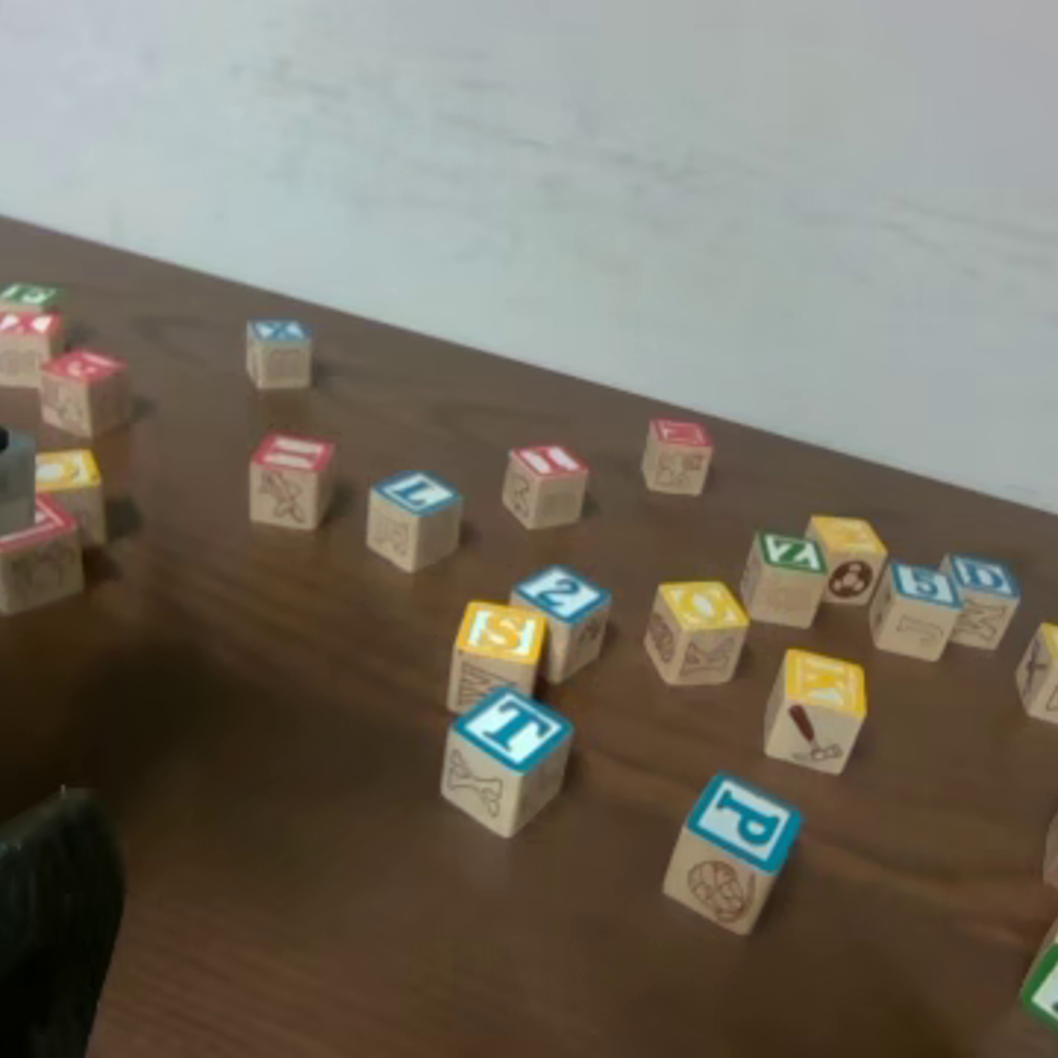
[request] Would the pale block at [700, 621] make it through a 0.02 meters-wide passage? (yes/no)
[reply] no
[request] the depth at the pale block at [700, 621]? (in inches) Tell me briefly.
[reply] In camera coordinates, the pale block at [700, 621] has a depth of 14.8 inches.
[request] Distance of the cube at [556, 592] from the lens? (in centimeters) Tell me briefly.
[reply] The distance from the camera to the cube at [556, 592] is 37.3 centimeters.
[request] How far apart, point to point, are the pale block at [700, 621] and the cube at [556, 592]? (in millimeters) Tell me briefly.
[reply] As the crow flies, the pale block at [700, 621] to the cube at [556, 592] is 58 millimeters.
